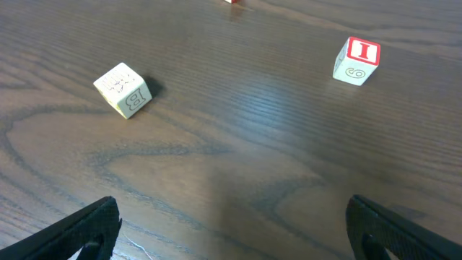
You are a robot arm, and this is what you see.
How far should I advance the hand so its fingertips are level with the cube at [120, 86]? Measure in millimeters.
Close to 116 millimeters.

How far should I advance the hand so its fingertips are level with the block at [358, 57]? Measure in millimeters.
Close to 148 millimeters.

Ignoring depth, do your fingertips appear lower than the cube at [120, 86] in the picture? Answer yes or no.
Yes.

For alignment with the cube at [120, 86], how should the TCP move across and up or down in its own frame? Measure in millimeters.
Shift 89 millimeters left and 24 millimeters up.

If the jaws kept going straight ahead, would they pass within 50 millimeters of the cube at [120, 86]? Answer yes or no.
No

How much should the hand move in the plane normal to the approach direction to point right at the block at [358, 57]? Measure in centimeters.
Go 11.7 centimeters right and 4.2 centimeters up.

